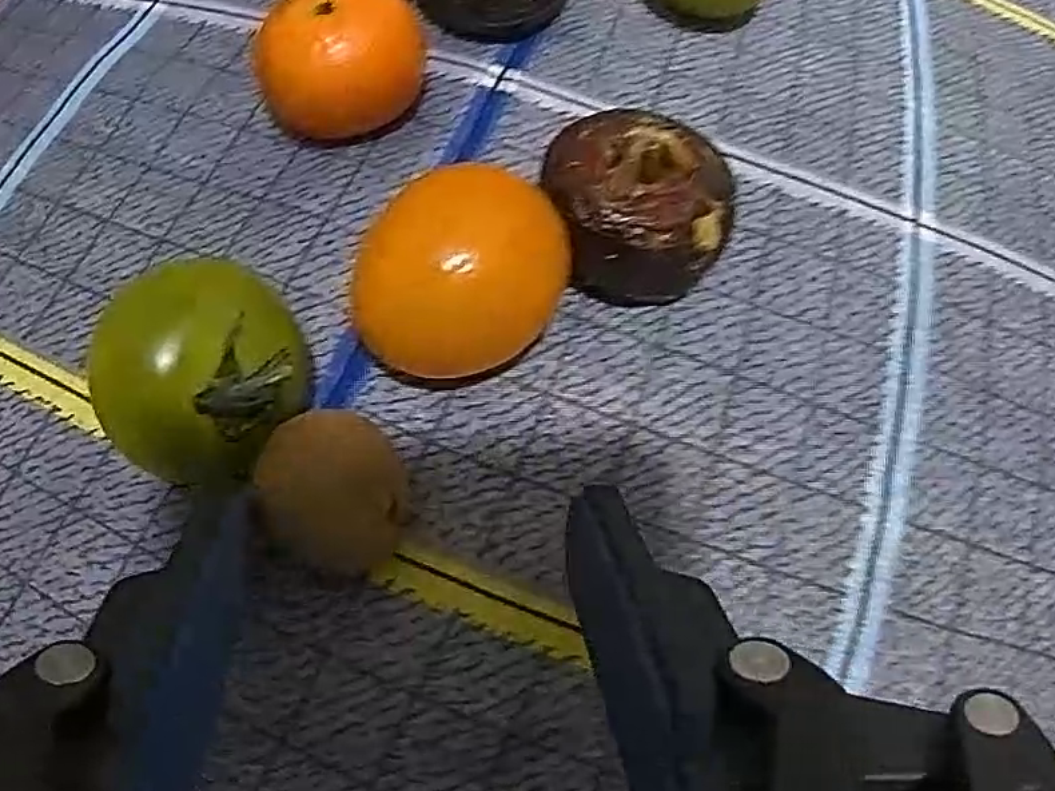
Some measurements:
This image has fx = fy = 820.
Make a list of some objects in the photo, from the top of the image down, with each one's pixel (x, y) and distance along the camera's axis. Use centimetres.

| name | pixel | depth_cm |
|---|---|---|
| brown round fruit | [647, 205] | 14.0 |
| green tomato | [192, 364] | 12.0 |
| brown round fruit | [331, 491] | 11.8 |

